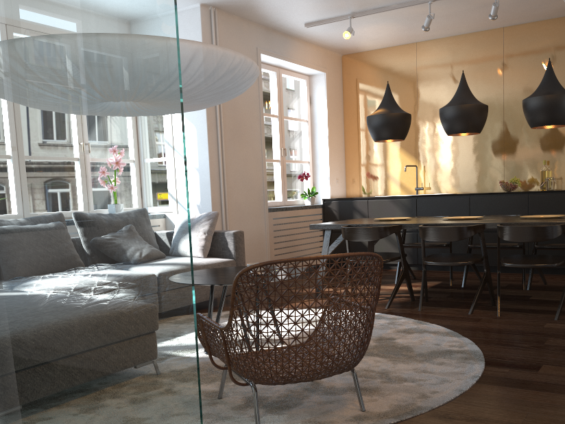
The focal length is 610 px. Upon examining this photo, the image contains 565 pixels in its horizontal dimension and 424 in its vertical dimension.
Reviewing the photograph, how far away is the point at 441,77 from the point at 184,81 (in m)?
5.36

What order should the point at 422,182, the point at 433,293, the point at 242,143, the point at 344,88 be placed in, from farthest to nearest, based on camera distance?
the point at 344,88 > the point at 422,182 > the point at 242,143 > the point at 433,293

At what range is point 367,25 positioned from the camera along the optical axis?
693cm

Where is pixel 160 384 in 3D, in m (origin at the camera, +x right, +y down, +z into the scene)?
(-0.34, 0.47, 1.65)

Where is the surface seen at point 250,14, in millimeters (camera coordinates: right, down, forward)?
(-319, -1996, 6387)

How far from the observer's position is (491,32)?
23.8 feet

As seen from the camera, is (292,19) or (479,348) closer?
(479,348)

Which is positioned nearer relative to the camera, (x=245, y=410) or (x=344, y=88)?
(x=245, y=410)

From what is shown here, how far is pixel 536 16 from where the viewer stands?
6775 mm

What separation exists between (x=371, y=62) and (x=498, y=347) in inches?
211

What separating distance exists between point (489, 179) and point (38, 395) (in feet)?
20.9

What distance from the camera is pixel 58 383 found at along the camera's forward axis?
190 centimetres

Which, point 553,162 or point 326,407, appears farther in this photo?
point 553,162

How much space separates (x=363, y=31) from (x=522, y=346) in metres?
4.70

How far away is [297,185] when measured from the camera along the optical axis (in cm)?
5509

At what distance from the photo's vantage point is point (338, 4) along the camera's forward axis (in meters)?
6.13

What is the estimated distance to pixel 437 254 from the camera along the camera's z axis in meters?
4.98

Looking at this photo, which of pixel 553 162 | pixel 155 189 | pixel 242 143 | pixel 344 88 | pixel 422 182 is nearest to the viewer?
pixel 155 189

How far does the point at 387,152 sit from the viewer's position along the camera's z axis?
803 cm

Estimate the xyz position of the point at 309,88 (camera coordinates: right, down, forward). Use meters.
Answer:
(0.36, -1.60, 8.10)

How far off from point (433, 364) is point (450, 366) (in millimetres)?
90

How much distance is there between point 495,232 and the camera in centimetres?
662

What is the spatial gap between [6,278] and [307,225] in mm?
5633
